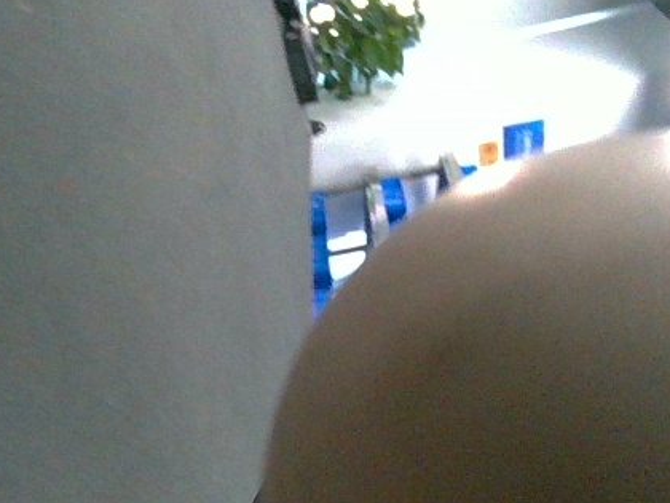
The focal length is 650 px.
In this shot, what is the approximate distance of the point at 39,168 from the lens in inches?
10.29

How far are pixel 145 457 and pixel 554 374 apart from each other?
0.938ft

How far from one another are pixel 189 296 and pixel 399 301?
1.204 feet

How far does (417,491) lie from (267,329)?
58.8cm

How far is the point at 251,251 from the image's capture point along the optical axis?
63.0 cm

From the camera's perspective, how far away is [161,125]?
43.3cm

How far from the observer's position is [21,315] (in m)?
0.225

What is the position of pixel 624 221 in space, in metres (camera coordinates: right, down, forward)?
(0.029, -0.003, 0.065)

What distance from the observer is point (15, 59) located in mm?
260

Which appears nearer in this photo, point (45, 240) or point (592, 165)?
point (592, 165)

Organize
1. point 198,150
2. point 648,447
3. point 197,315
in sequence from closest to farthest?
point 648,447 < point 197,315 < point 198,150

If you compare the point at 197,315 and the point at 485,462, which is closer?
the point at 485,462

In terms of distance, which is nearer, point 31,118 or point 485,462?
point 485,462

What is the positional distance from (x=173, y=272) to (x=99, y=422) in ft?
0.479

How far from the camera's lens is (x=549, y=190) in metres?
0.070

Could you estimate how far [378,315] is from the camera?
7.1cm

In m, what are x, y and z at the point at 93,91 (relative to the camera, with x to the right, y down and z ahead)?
(-0.127, -0.084, 0.331)

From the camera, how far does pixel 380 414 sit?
2.53 inches

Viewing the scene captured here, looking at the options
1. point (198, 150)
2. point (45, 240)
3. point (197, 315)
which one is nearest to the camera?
point (45, 240)

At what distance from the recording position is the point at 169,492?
12.81 inches

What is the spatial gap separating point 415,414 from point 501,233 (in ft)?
0.069

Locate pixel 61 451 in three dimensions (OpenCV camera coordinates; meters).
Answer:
(-0.103, 0.075, 0.231)
